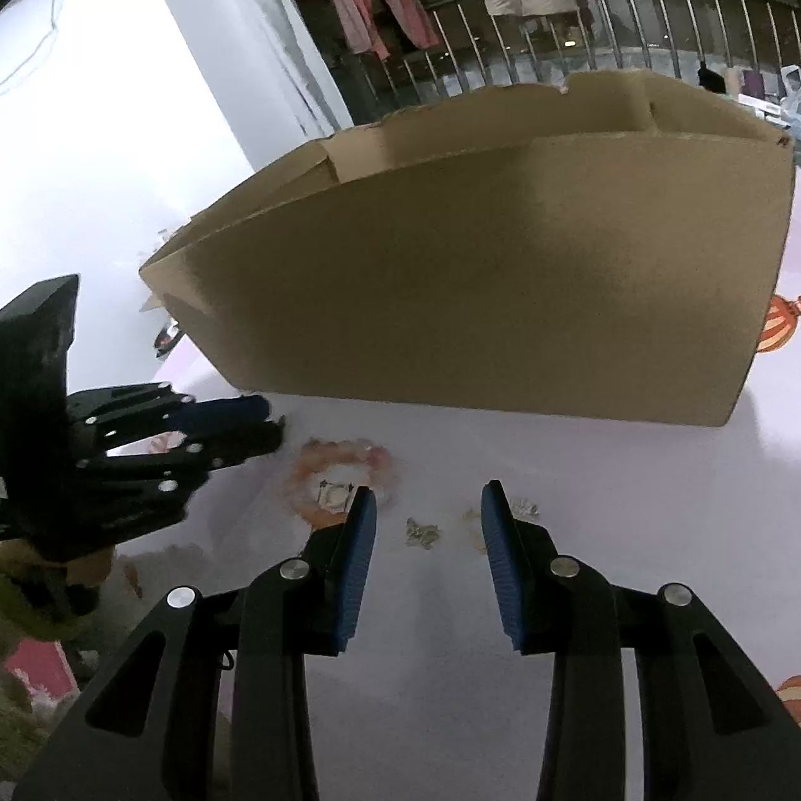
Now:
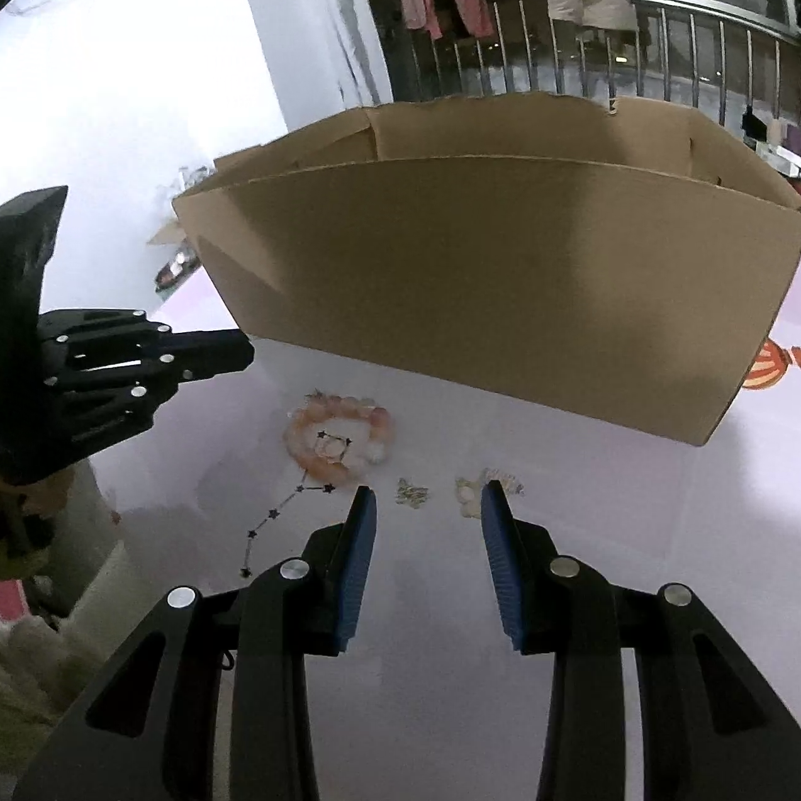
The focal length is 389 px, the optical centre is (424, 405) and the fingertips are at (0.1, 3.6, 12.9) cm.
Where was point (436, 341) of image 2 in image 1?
[424, 365]
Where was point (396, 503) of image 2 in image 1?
[406, 544]
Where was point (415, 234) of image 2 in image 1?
[383, 255]
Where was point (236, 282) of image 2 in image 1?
[216, 337]
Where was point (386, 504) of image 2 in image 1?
[394, 543]
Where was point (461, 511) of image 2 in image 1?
[471, 543]
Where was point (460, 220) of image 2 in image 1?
[427, 230]
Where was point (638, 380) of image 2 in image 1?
[641, 366]
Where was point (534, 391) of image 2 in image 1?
[535, 400]
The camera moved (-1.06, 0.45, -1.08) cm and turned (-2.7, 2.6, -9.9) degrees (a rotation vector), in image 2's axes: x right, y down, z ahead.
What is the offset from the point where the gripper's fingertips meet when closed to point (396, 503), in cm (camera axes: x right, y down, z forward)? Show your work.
Match in image 1: (406, 544)
Lens distortion: small
Without the rotation = (406, 544) rotated by (2.7, -2.6, 9.9) degrees = (367, 518)
Parallax in x = 367 − 396 = -29 px
Pixels from centre = 367 − 424 = -57 px
Depth = (focal length × move right − pixels from centre × move ahead) ÷ parallax = (389 × (-1.06) − (-57) × (-1.08)) ÷ (-29) = (-412.34 − 61.56) ÷ (-29) = -473.9 ÷ (-29) = 16.3 cm
Right of the camera = (x − centre x) × depth ÷ focal length = (396 − 424) × 16.3 ÷ 389 = -1.2 cm
Down from the camera = (y − centre y) × depth ÷ focal length = (503 − 405) × 16.3 ÷ 389 = 4.1 cm
From the fingertips = (right, down, depth) − fingertips = (-1.2, 4.1, 16.3) − (0.1, 3.6, 12.9) = (-1.3, 0.5, 3.4) cm
Between the fingers? no
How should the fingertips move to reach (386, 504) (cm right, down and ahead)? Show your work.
Match in image 1: (394, 543)
Lens distortion: small
Without the rotation = (394, 543) rotated by (2.7, -2.6, 9.9) degrees = (355, 515)
Parallax in x = 355 − 386 = -31 px
Pixels from centre = 355 − 424 = -69 px
Depth = (focal length × move right − pixels from centre × move ahead) ÷ parallax = (389 × (-1.06) − (-69) × (-1.08)) ÷ (-31) = (-412.34 − 74.52) ÷ (-31) = -486.86 ÷ (-31) = 15.7 cm
Right of the camera = (x − centre x) × depth ÷ focal length = (386 − 424) × 15.7 ÷ 389 = -1.5 cm
Down from the camera = (y − centre y) × depth ÷ focal length = (504 − 405) × 15.7 ÷ 389 = 4.0 cm
From the fingertips = (right, down, depth) − fingertips = (-1.5, 4.0, 15.7) − (0.1, 3.6, 12.9) = (-1.6, 0.4, 2.8) cm
Between the fingers? no
